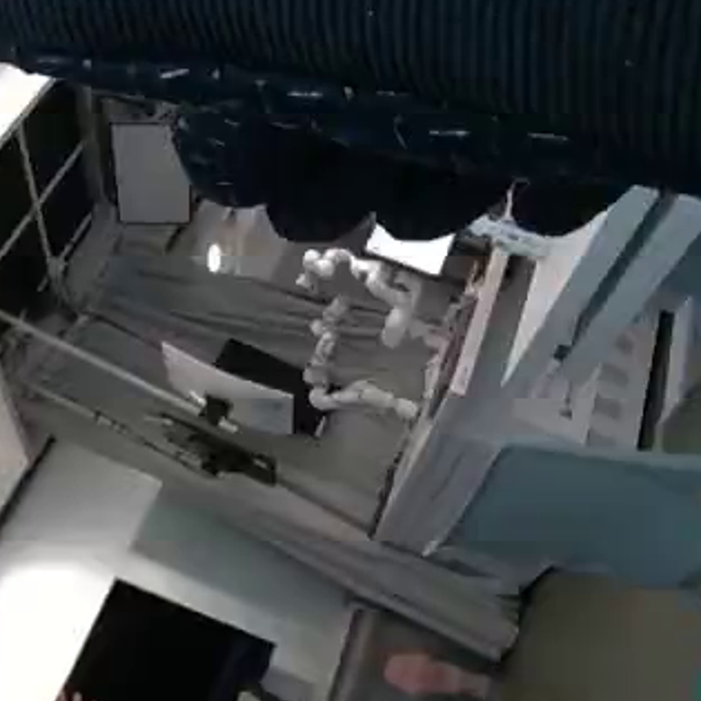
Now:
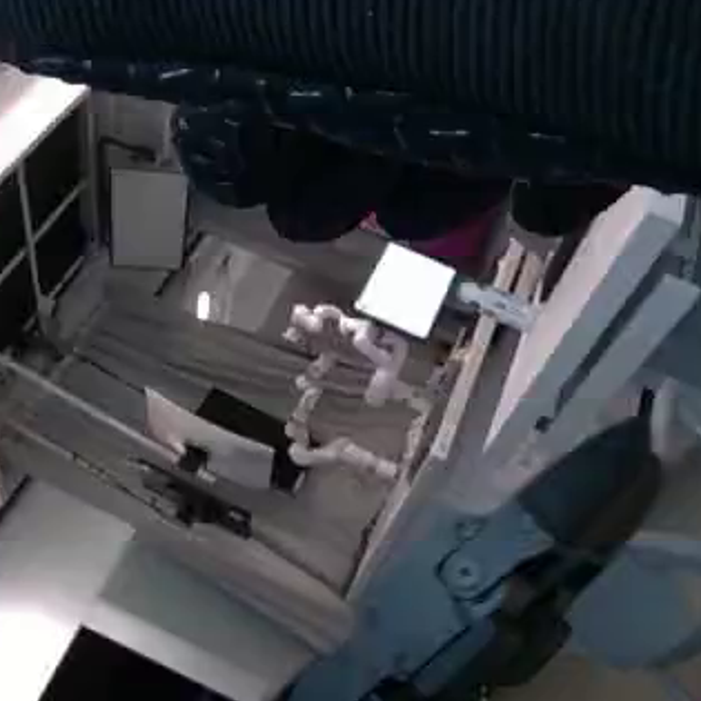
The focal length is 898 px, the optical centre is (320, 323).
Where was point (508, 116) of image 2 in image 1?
on the gripper
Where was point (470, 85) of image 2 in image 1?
on the gripper
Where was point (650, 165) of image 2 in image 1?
on the gripper
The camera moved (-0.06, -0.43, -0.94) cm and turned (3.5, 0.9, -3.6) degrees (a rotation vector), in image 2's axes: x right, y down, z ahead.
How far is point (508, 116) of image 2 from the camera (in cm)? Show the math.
Same point in image 1: it moves with the camera, so can't triangulate
Estimated depth ≈ 6.9 cm
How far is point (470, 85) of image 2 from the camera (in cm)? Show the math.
Same point in image 1: it moves with the camera, so can't triangulate
Estimated depth ≈ 6.9 cm
